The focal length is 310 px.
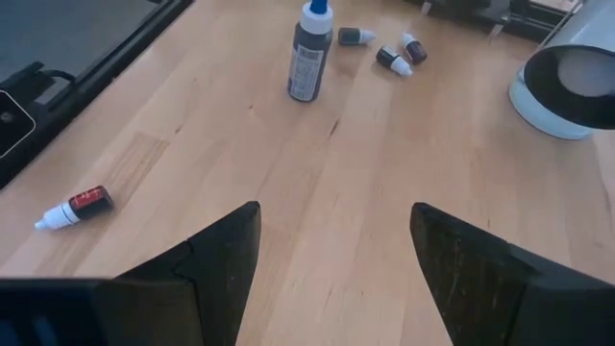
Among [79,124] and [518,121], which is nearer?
[79,124]

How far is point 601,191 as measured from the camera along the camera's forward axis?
0.322 metres

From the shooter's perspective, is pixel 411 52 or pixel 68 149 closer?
pixel 68 149

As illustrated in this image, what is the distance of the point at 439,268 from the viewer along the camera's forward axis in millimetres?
88

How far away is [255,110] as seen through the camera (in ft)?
1.041

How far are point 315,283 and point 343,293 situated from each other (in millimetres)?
22

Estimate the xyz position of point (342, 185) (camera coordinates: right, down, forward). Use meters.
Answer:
(0.032, 0.012, 0.283)

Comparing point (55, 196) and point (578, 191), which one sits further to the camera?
point (578, 191)

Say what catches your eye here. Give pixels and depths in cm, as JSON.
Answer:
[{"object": "tall blue bottle", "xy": [309, 54], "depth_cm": 28.0}]

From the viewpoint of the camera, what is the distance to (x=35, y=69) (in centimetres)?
25.8

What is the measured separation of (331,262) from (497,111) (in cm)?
28.1

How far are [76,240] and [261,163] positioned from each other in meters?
0.151

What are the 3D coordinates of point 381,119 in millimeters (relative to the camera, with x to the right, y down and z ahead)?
(80, -57, 334)

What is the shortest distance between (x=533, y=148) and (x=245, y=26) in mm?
365

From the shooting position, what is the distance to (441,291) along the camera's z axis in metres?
0.087

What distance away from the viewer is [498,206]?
0.296 m

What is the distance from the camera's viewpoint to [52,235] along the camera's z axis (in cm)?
22.5

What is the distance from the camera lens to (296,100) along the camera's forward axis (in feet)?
1.090
